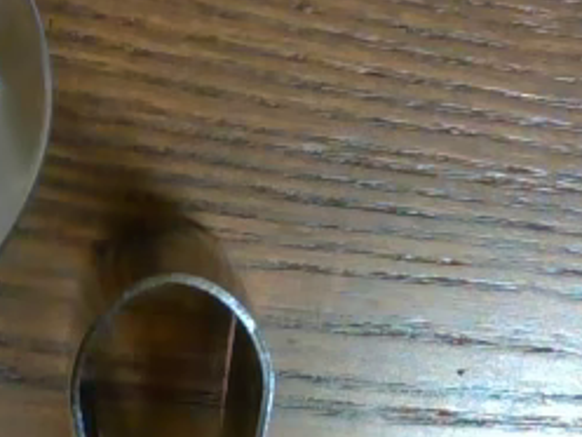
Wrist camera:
Estimate how far from the lens the point at x=533, y=31 is. Give it in centimeters. No need to be exact. Write numbers in words.
nine centimetres
Is the point at x=275, y=193 in excess of 19 centimetres from the lens? (yes/no)
no
is the camera less than 20 centimetres away from the point at x=92, y=196
(yes/no)
yes
Give the depth of the point at x=200, y=367 relative to the camera. Give it in centimeters. No need to be exact. Write numbers in words.
nine centimetres
Report the depth value at the point at x=174, y=123. Give it in centimeters. No need to be exact. Write numbers in words.
eight centimetres
So how far away from us is the point at x=3, y=311 in this picture in centimeters? No need to be exact. Write numbers in words.
eight centimetres
